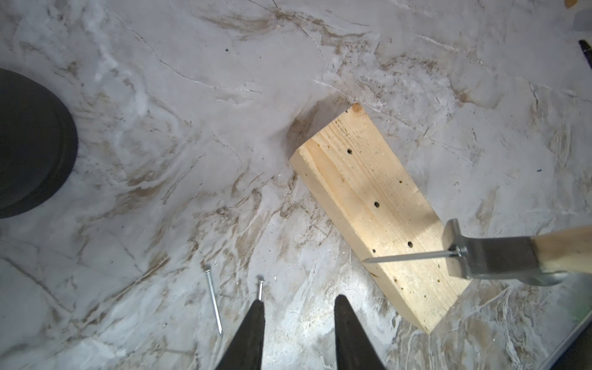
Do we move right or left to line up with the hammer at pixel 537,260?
right
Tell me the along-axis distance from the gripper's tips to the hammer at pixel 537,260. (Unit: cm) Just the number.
2.8
